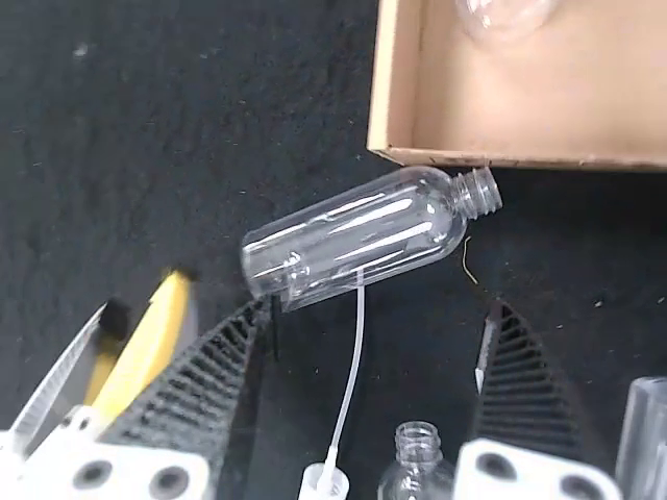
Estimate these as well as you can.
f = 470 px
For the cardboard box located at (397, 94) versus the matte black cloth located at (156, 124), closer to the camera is the cardboard box.
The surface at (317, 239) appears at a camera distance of 20.5 cm.
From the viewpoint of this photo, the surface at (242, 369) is 10.2 cm away.
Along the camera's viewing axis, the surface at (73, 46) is 27.1 cm out.
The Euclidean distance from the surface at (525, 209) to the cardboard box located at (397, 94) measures 7.6 cm.
